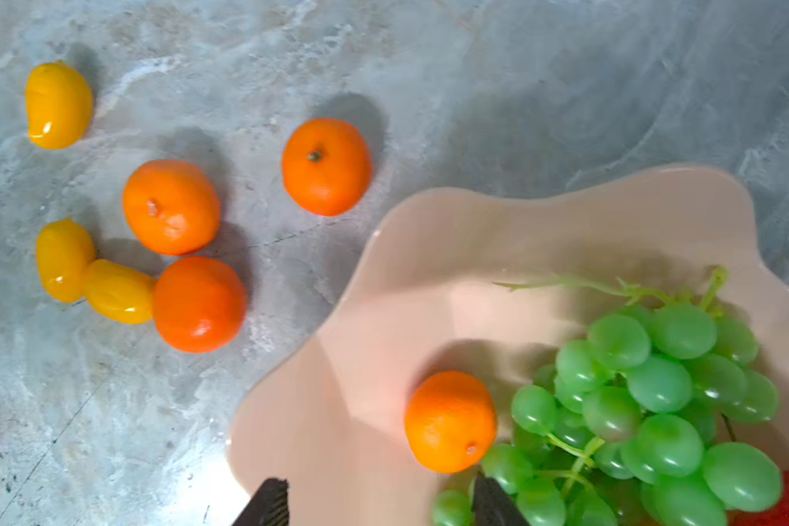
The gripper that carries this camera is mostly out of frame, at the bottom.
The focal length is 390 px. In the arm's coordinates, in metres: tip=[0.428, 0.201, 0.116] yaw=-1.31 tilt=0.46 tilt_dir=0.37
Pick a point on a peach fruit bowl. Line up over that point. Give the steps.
Peach fruit bowl: at (408, 294)
Where the gripper would land: (382, 393)
Offset right in the image: about 0.010 m
Offset up in the image: about 0.043 m
Image right, in the arm's axes = (cos(yaw), sin(yaw)) = (cos(-1.31), sin(-1.31)) = (0.258, -0.966)
Image up, in the arm's axes = (-sin(yaw), cos(yaw)) = (0.966, 0.258)
Move = offset right * image right + offset up * image up = 0.010 * (0.258, -0.966) + 0.043 * (0.966, 0.258) = (0.044, 0.001) m
Goal = tip + move = (0.428, 0.201) + (0.044, 0.001) = (0.472, 0.202) m
Length of the move = sqrt(0.044^2 + 0.001^2) = 0.044 m
Lined up already (within 0.02 m)? 0.044 >= 0.02, so no
